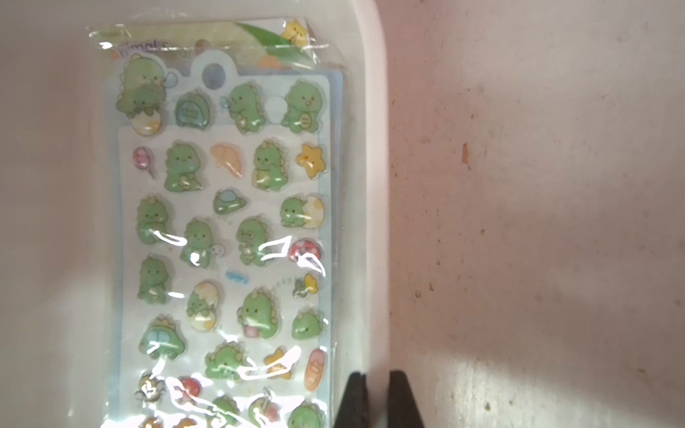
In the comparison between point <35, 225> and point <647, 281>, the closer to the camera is point <647, 281>.
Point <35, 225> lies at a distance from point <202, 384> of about 3.6 inches.
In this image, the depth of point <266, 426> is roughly 6.1 inches.
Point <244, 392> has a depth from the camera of 6.1 inches.
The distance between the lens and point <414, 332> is 5.5 inches.
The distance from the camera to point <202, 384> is 6.3 inches.
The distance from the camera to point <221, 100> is 5.6 inches.
